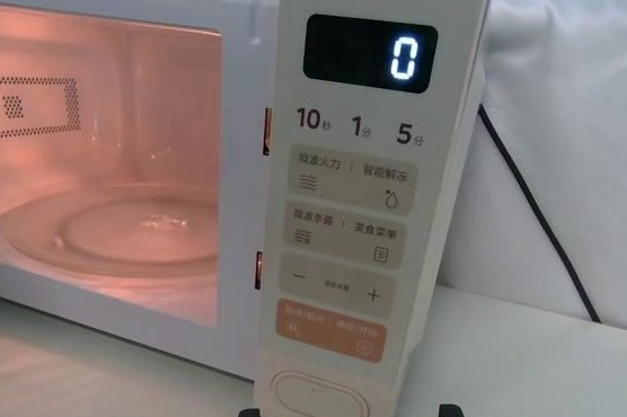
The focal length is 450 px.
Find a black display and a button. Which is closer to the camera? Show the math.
Black display: pixel (369, 53), depth ≈ 17.4 cm
Button: pixel (319, 399), depth ≈ 24.8 cm
Depths: 17.4 < 24.8
Answer: black display
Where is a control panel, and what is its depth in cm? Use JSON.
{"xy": [363, 225], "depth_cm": 20.1}
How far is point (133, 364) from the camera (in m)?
0.32
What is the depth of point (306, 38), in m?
0.18
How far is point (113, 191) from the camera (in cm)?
50.9
